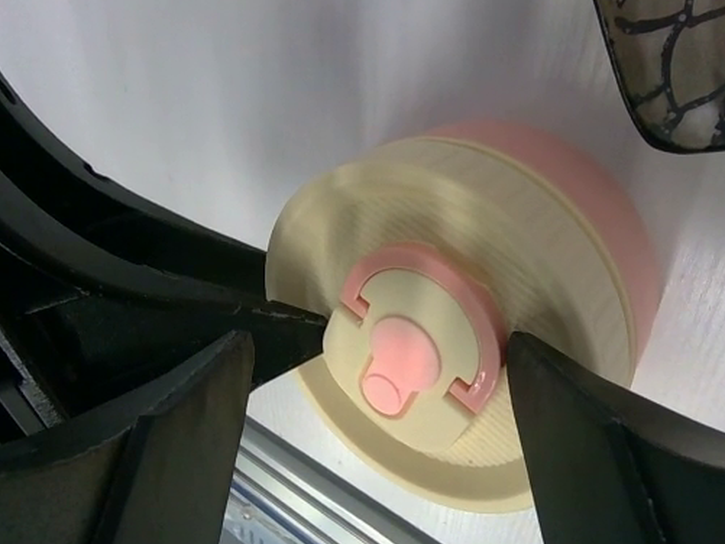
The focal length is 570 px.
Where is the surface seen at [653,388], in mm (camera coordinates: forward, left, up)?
(193, -102, -41)

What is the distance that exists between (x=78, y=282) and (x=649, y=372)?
0.178m

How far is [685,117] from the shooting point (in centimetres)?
13.4

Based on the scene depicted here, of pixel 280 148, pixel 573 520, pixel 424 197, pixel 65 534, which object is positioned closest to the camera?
pixel 65 534

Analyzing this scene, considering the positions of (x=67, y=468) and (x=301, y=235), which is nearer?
(x=67, y=468)

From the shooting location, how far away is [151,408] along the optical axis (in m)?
0.095

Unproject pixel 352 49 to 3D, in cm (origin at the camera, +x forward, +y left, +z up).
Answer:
(21.6, 0.4, 8.5)

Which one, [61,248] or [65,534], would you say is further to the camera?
[61,248]

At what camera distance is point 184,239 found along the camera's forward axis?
0.191 metres

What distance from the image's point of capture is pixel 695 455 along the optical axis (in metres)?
0.068

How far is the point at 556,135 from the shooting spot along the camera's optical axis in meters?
0.180

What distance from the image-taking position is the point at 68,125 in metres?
0.374

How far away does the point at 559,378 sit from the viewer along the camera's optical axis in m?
0.107

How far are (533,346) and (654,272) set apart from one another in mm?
72

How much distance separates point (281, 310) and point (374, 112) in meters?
0.091

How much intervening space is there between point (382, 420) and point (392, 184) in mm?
82

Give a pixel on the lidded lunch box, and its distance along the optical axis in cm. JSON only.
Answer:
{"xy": [553, 251], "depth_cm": 13.3}

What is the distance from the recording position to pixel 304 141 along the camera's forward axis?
0.822 feet
